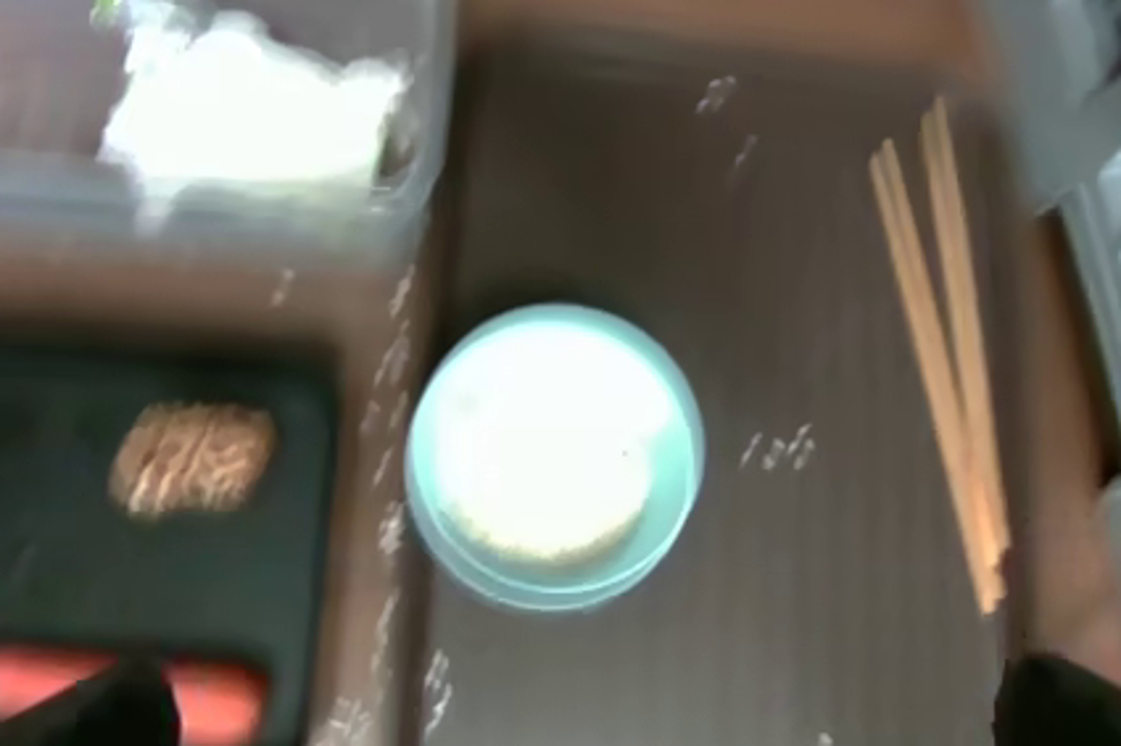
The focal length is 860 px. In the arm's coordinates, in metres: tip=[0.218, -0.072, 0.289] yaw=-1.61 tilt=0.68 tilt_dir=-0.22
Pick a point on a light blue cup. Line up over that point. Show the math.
Light blue cup: pixel (520, 583)
Where the gripper would land: (489, 610)
Offset right in the image: about 0.013 m
Offset up in the image: about 0.012 m
Image right, in the arm's axes = (cos(yaw), sin(yaw)) = (cos(-1.61), sin(-1.61)) = (-0.039, -0.999)
Image up, in the arm's axes = (-sin(yaw), cos(yaw)) = (0.999, -0.039)
Move = offset right * image right + offset up * image up = 0.013 * (-0.039, -0.999) + 0.012 * (0.999, -0.039) = (0.011, -0.013) m
Target = tip + move = (0.218, -0.072) + (0.011, -0.013) = (0.229, -0.085) m
Distance to move = sqrt(0.011^2 + (-0.013)^2) = 0.017 m
Lined up before the move (within 0.02 m)? 0.017 < 0.02, so yes
